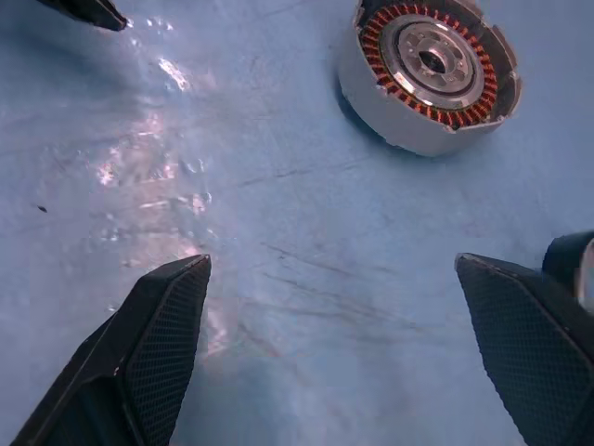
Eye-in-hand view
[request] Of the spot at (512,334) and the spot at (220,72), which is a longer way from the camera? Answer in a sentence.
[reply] Of the spot at (512,334) and the spot at (220,72), the more remote from the camera is the spot at (220,72).
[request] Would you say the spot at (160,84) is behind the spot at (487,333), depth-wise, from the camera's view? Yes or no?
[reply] Yes.
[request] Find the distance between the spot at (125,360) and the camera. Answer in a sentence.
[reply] The distance between the lens and the spot at (125,360) is 6.0 centimetres.
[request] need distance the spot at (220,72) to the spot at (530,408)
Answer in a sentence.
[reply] The actual distance between the spot at (220,72) and the spot at (530,408) is close to 17.2 centimetres.
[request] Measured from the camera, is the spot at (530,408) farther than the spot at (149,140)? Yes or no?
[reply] No.
